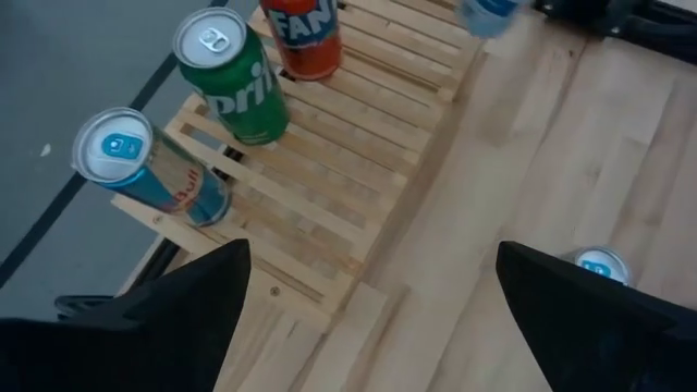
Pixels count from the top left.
Question: A person stands in front of the camera, facing it. Which of their hands, left or right, is nearer to the slim can at (126, 157)?
Answer: Right.

Question: If the gripper was sweeping rightward in the camera view to line up with the slim can at (126, 157) and stopped now, which describes its error, overshot or stopped short?
Answer: Overshot.

